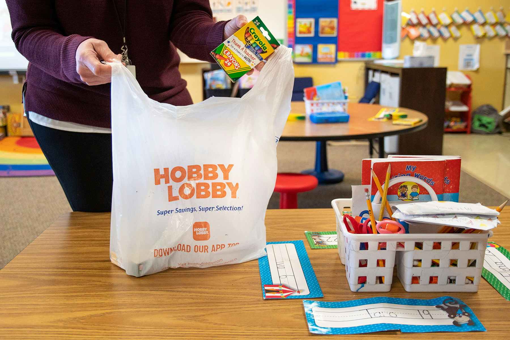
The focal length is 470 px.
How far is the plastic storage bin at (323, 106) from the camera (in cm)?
255.3
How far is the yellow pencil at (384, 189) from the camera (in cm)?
75.3
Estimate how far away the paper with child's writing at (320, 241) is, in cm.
93.2
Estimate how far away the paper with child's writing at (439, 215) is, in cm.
68.4
